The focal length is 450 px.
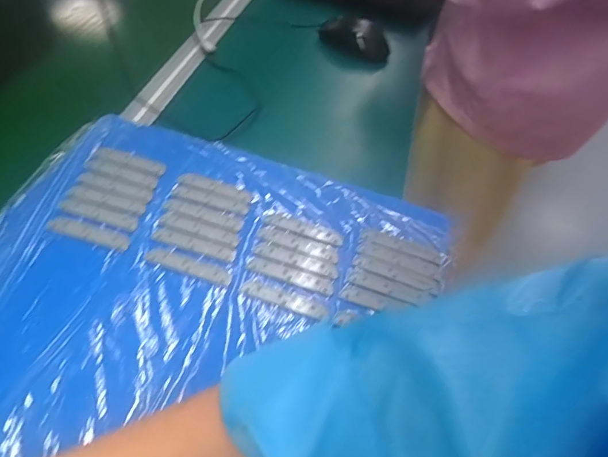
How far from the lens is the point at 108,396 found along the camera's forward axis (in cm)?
31.8

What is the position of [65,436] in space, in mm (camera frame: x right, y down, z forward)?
(-157, 137, 297)

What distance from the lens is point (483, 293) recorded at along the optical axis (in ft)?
0.837

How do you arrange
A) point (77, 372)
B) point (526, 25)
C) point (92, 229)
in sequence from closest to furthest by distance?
point (77, 372)
point (92, 229)
point (526, 25)

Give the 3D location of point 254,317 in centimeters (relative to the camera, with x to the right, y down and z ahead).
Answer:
(-4.0, 7.3, 36.9)

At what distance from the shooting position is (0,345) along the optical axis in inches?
13.49

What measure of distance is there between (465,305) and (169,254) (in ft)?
0.852

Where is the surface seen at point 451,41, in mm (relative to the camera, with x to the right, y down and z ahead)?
(226, -285, 690)

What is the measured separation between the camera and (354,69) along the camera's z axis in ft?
2.179

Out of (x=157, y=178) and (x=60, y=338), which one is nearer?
(x=60, y=338)

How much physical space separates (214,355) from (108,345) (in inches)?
3.21

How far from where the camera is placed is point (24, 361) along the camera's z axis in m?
0.335

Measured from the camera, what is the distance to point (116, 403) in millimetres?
315

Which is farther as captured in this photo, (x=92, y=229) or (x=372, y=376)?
(x=92, y=229)

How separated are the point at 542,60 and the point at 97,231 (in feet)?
1.926

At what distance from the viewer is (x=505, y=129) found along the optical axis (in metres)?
0.676

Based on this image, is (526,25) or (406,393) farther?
(526,25)

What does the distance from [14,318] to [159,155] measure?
0.209 m

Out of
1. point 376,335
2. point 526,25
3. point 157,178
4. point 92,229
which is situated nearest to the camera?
point 376,335

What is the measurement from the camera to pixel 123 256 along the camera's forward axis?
39.8 centimetres

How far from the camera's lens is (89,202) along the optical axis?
0.430 m

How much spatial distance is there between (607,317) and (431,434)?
0.337 feet

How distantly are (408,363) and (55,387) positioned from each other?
0.249m
